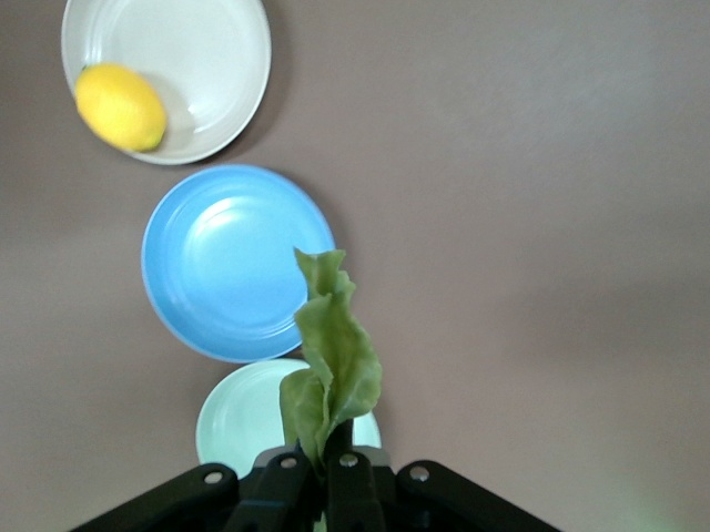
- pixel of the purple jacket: no purple jacket in this image
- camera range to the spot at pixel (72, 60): 0.411 meters
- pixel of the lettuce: (331, 361)
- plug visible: no
